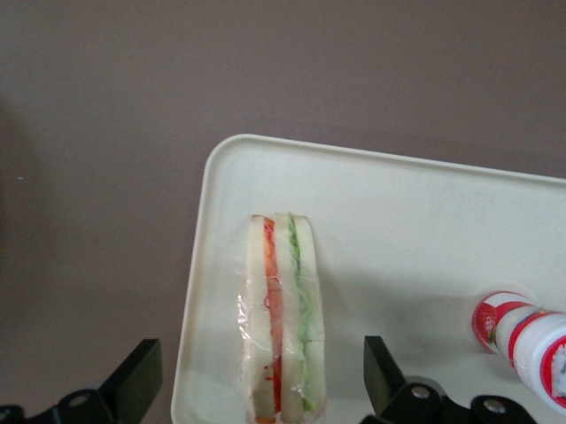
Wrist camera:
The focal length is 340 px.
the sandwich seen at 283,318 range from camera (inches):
8.3
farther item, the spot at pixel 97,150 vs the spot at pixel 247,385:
spot at pixel 97,150
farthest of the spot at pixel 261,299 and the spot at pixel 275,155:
spot at pixel 275,155
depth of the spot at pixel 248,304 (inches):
8.9
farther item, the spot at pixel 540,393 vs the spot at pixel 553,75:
spot at pixel 553,75
